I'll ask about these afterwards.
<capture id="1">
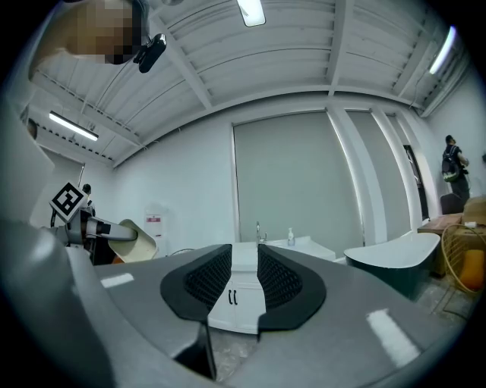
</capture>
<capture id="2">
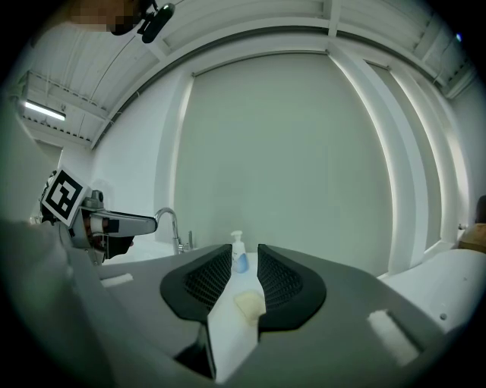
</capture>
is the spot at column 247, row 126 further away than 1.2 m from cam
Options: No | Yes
No
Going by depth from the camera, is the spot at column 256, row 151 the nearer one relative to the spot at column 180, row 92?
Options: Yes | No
Yes
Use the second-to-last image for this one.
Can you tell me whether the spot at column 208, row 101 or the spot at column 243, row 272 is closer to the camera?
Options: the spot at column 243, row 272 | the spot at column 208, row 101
the spot at column 243, row 272
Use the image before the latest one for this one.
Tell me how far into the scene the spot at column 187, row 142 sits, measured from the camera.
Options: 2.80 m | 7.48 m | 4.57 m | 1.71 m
1.71 m
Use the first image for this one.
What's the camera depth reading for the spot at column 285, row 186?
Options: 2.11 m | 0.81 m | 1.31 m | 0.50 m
1.31 m
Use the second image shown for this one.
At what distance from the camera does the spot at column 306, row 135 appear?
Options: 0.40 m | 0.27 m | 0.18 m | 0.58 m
0.58 m
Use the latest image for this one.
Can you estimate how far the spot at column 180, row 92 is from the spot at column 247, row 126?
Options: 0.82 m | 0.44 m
0.82 m
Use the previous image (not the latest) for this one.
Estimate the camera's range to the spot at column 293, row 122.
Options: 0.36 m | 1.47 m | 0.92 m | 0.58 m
1.47 m
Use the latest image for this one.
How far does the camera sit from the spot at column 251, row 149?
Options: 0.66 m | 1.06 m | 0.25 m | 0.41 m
0.66 m
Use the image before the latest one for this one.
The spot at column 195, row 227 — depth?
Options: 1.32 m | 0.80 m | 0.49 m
1.32 m
